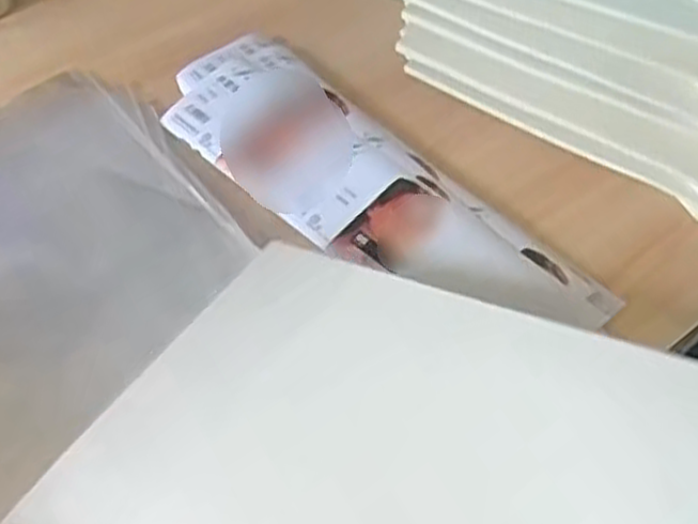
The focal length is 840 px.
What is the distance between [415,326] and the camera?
0.484m

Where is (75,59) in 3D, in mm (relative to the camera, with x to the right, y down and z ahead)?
(-250, -185, 774)

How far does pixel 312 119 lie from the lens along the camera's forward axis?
0.687 m

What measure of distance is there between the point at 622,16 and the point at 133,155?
38.3cm

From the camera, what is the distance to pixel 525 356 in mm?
461

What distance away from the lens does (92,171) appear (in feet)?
2.170

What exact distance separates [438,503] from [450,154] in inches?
13.85

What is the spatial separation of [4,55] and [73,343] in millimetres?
333

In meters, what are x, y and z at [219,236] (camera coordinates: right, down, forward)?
(-0.098, -0.019, 0.640)

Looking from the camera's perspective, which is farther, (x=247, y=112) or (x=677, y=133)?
(x=247, y=112)

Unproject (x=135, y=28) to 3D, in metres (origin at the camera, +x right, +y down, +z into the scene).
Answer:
(-0.203, -0.222, 0.803)

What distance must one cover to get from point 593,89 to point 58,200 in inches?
15.91

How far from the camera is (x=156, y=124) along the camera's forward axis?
0.709m

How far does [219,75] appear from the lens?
0.727 meters

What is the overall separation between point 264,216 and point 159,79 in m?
0.187

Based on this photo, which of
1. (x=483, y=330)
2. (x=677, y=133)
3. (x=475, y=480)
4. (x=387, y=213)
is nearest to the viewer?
(x=475, y=480)

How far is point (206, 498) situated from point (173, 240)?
0.861 ft

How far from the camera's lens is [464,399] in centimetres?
44.8

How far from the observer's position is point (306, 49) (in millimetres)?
764

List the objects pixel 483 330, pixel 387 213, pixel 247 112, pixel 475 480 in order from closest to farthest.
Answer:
pixel 475 480, pixel 483 330, pixel 387 213, pixel 247 112

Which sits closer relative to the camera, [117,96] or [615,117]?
[615,117]

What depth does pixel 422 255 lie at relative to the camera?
61.1 centimetres
